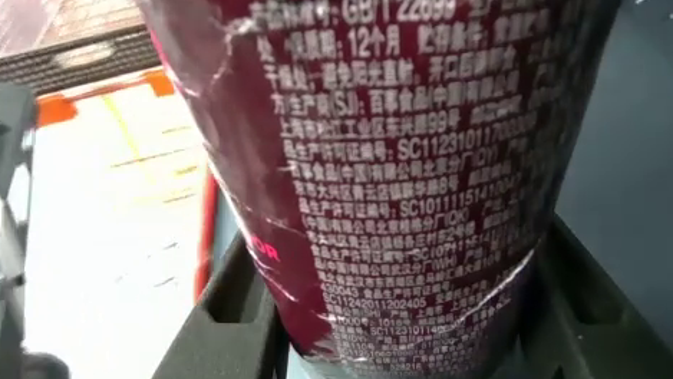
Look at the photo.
The spot at pixel (86,108) lies at roughly six hundred eighty-four millimetres from the camera.
As far as I can tell, the spot at pixel (81,122) is six hundred ninety-nine millimetres from the camera.
The spot at pixel (3,17) lies at roughly seven hundred fifty-five millimetres from the camera.
The 3D distance between the spot at pixel (81,122) and the spot at pixel (3,135) comes to one hundred ninety-four millimetres.
Of the spot at pixel (652,274) and the spot at pixel (659,50), the more distant from the viewpoint is the spot at pixel (659,50).
The distance from the camera to the spot at pixel (5,302) is three hundred ninety-four millimetres.
Straight-line distance, the spot at pixel (652,274) to the spot at pixel (86,108): seven hundred seven millimetres.
Looking through the camera, the spot at pixel (3,135) is about five hundred ten millimetres away.
